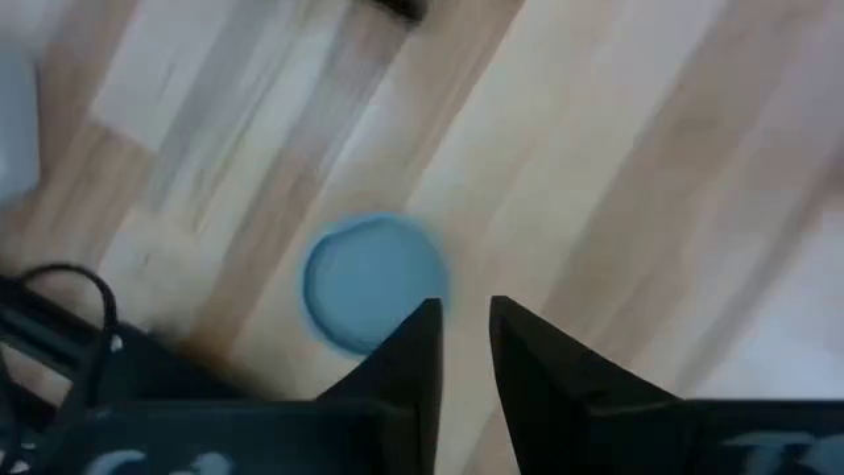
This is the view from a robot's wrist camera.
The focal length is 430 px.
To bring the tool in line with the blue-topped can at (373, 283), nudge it left.
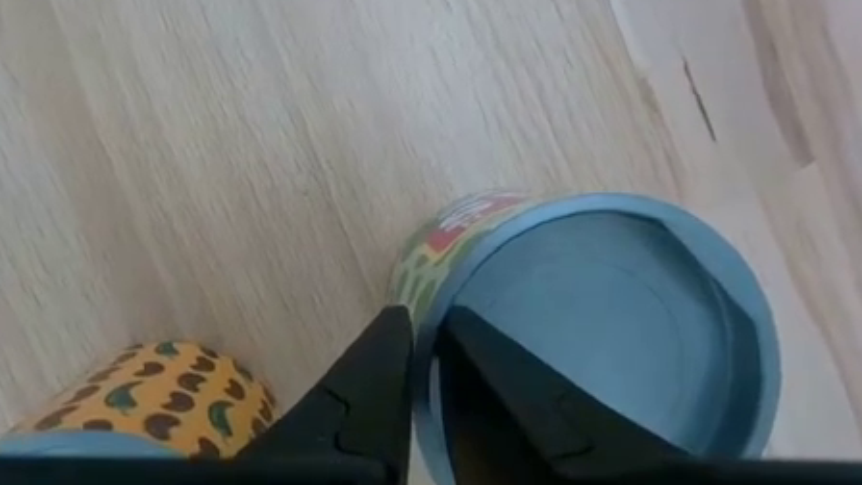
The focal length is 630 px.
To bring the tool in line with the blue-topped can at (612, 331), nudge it right.
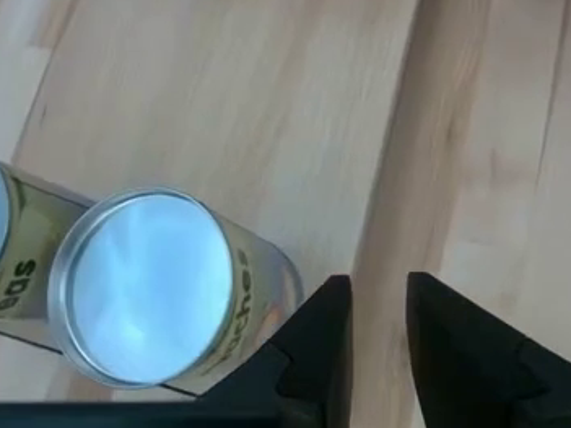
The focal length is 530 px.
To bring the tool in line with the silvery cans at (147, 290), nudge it left.
